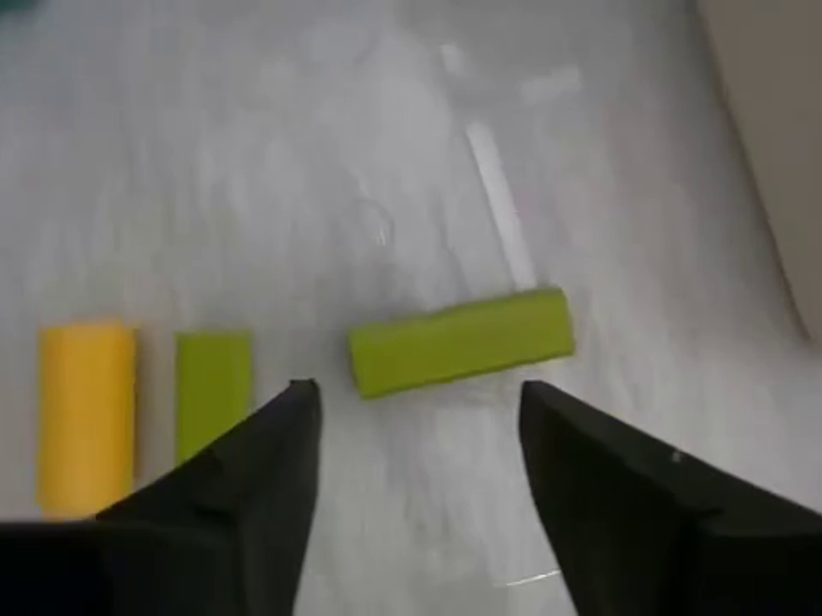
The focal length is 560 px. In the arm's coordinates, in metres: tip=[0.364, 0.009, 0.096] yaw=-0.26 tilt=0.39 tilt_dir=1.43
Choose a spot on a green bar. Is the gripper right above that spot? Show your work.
Green bar: at (459, 343)
Where the gripper would land: (410, 368)
Error right in the image ≈ 0.017 m
Error up in the image ≈ 0.009 m
Image right, in the arm's axes = (cos(yaw), sin(yaw)) = (cos(-0.26), sin(-0.26)) = (0.966, -0.257)
Image up, in the arm's axes = (-sin(yaw), cos(yaw)) = (0.257, 0.966)
Move = error right × image right + error up × image up = 0.017 × (0.966, -0.257) + 0.009 × (0.257, 0.966) = (0.019, 0.004) m
Goal = tip + move = (0.364, 0.009) + (0.019, 0.004) = (0.383, 0.013) m
Length of the move = √(0.019² + 0.004²) = 0.019 m
Lined up (within 0.02 m)? 0.019 < 0.02, so yes
